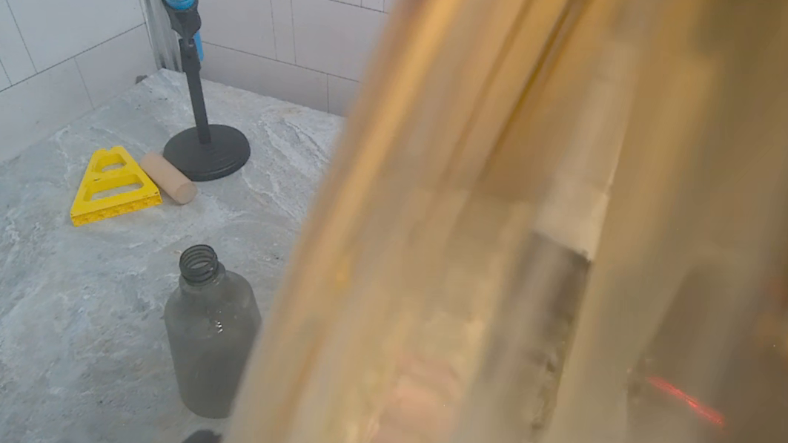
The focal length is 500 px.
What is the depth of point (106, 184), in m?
0.623
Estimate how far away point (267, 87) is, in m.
0.867
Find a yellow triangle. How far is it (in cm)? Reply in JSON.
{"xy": [114, 171], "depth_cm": 63.5}
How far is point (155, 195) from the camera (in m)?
0.613
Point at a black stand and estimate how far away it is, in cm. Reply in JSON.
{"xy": [208, 150], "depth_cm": 69.1}
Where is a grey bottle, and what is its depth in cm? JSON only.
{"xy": [213, 314], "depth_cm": 41.2}
